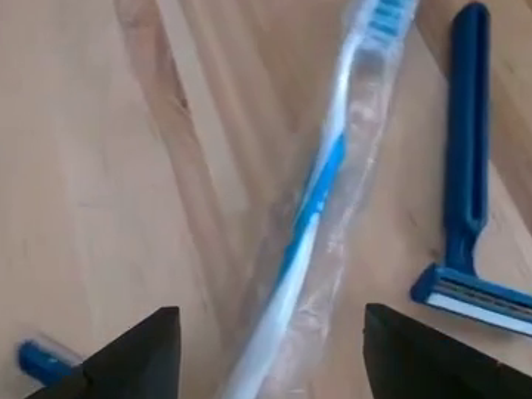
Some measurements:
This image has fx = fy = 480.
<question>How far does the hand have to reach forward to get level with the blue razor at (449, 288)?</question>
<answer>About 18 millimetres</answer>
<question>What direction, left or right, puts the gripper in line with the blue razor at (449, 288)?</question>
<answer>Right</answer>
